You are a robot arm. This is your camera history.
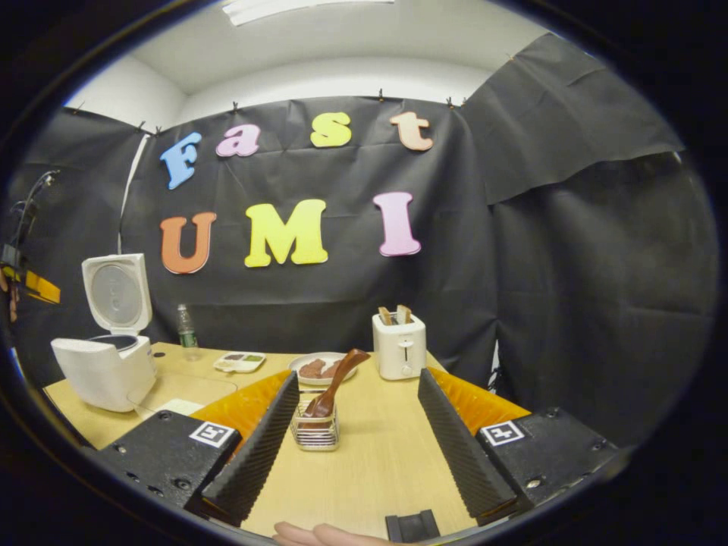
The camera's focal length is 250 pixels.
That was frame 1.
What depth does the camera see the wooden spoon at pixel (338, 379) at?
14.9 inches
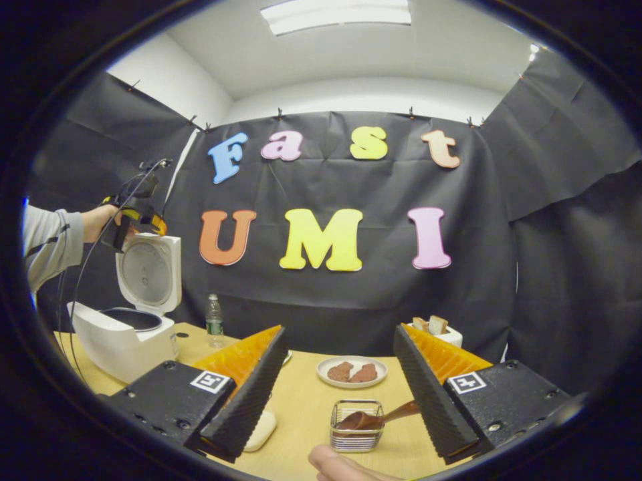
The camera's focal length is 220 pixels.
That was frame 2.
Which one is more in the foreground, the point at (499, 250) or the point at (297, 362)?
the point at (297, 362)
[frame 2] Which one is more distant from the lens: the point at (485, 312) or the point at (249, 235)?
the point at (249, 235)
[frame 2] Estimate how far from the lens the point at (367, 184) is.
38.3 inches
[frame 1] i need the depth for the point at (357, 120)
40.5 inches
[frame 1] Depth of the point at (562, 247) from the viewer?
23.8 inches
